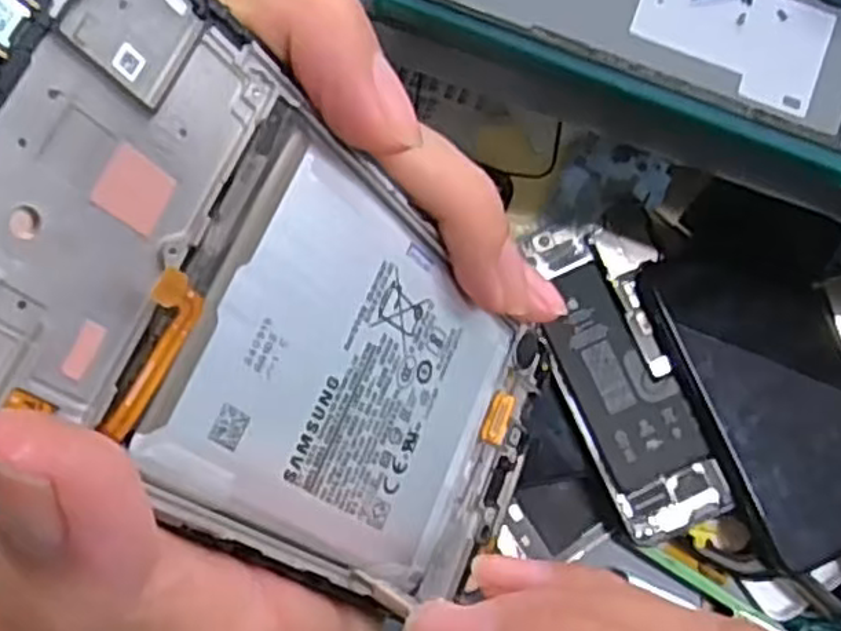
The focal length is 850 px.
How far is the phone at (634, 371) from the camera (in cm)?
40.9
